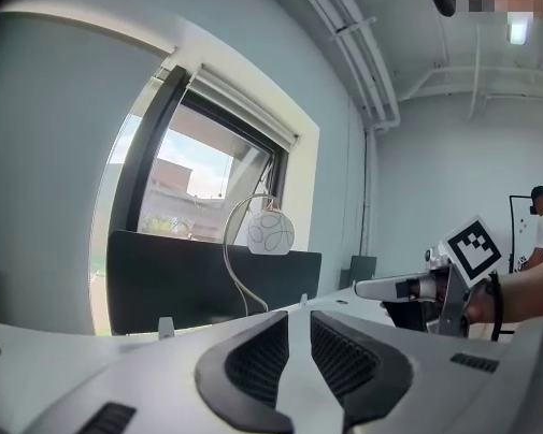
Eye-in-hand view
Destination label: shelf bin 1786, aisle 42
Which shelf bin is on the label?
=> The label says shelf bin 1786.
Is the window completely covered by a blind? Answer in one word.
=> No
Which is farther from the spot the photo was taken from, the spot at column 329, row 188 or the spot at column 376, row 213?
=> The farther one is the spot at column 376, row 213.
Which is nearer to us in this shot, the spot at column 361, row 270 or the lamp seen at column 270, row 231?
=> The lamp seen at column 270, row 231 is in front.
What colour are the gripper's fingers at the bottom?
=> They are black.
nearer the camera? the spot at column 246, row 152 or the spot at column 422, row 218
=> The closer one is the spot at column 246, row 152.
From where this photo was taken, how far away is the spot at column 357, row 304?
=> Depth: 695 millimeters.
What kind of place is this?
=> It's an indoor room with pale walls, a window and a white table.
